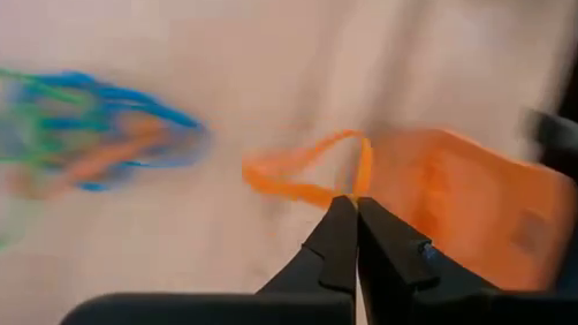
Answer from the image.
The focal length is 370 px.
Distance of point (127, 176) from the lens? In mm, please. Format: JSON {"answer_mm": 209}
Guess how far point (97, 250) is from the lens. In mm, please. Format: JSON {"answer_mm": 212}
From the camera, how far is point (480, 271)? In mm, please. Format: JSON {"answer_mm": 287}
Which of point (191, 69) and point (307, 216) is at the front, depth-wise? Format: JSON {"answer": "point (191, 69)"}
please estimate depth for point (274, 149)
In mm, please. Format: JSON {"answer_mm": 238}
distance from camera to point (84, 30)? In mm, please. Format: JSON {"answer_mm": 191}
